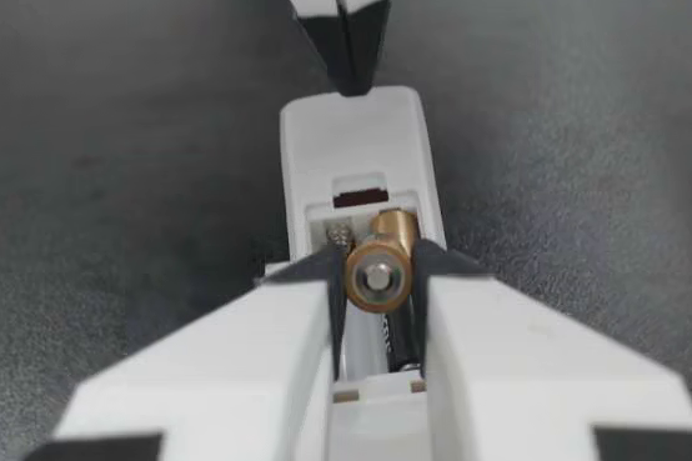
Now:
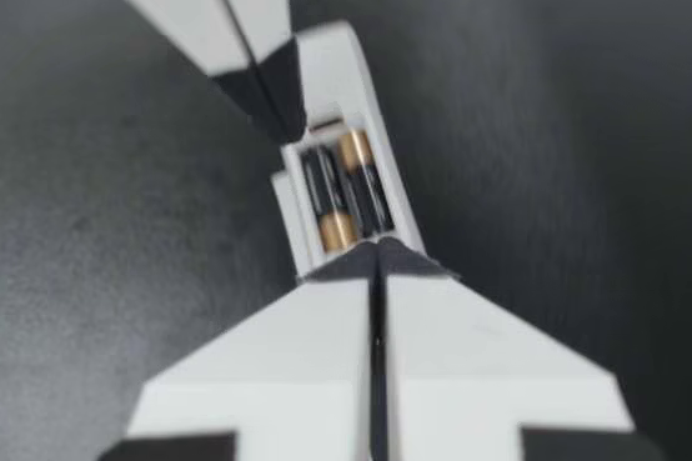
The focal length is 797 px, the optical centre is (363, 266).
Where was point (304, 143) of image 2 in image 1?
[323, 214]
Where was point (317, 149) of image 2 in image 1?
[340, 229]
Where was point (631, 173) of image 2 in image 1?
out of view
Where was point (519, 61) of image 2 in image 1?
[643, 167]
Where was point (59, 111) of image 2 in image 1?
out of view
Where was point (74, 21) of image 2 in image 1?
[56, 29]
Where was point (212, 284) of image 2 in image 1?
hidden
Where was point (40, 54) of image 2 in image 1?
[0, 58]
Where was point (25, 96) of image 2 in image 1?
out of view
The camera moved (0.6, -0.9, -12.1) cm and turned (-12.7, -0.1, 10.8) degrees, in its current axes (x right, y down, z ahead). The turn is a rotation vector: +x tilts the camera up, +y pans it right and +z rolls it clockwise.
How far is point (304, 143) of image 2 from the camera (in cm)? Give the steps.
Match in image 1: (323, 214)
Lens distortion: small
Corrected for the turn = (323, 214) rotated by (12.7, 0.1, -10.8) degrees = (296, 41)
Disparity in y = 41 - 143 = -102 px
Pixels from centre = 41 - 266 = -225 px
Depth = (focal length * move down - pixels from centre * move ahead) / disparity = (797 * (-0.9) - (-225) * (-12.1)) / (-102) = (-717.3 - 2722.5) / (-102) = -3439.8 / (-102) = 33.7 cm
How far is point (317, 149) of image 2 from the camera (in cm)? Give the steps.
Match in image 1: (340, 229)
Lens distortion: small
Corrected for the turn = (340, 229) rotated by (12.7, 0.1, -10.8) degrees = (317, 53)
Disparity in y = 53 - 149 = -96 px
Pixels from centre = 53 - 266 = -213 px
Depth = (focal length * move down - pixels from centre * move ahead) / disparity = (797 * (-0.9) - (-213) * (-12.1)) / (-96) = (-717.3 - 2577.3) / (-96) = -3294.6 / (-96) = 34.3 cm
